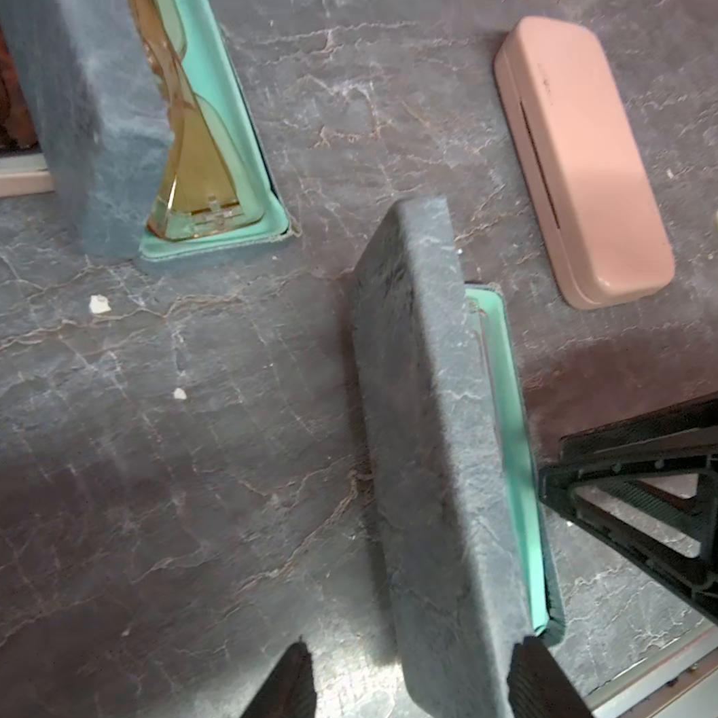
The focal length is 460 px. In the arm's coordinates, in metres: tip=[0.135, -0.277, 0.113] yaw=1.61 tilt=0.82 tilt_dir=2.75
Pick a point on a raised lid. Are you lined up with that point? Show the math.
Raised lid: pixel (424, 457)
Going straight down, the gripper lands at: (310, 597)
Error right in the image ≈ 0.019 m
Error up in the image ≈ 0.045 m
Image right, in the arm's axes = (cos(yaw), sin(yaw)) = (cos(1.61), sin(1.61)) = (-0.039, 0.999)
Image up, in the arm's axes = (-sin(yaw), cos(yaw)) = (-0.999, -0.039)
Move = error right · image right + error up · image up = 0.019 · (-0.039, 0.999) + 0.045 · (-0.999, -0.039) = (-0.046, 0.017) m
New position = tip + move = (0.135, -0.277) + (-0.046, 0.017) = (0.089, -0.260) m
Distance to move = √((-0.046)² + 0.017²) = 0.049 m
Lined up (within 0.02 m)? 0.049 ≥ 0.02, so no
